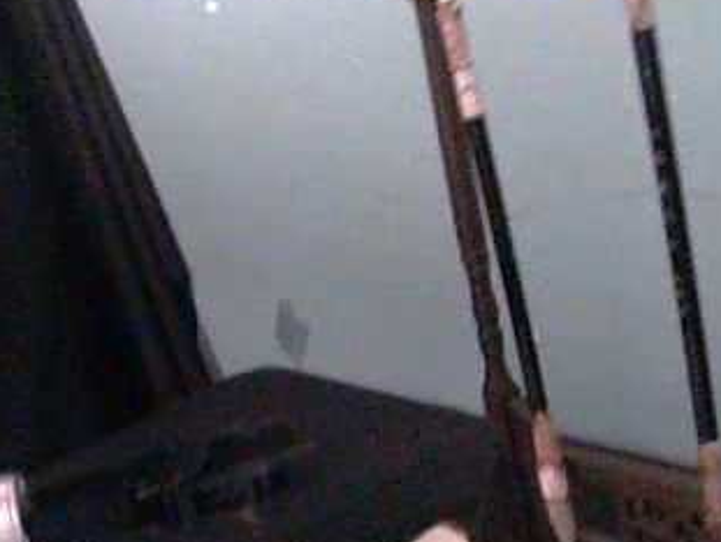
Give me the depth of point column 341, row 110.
29.4 in
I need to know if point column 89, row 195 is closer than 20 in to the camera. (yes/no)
no
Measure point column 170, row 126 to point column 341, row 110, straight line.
11.8 in
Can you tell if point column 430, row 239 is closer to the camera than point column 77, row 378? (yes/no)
yes
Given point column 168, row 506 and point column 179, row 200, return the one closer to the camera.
point column 168, row 506
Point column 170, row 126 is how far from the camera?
38.5 in
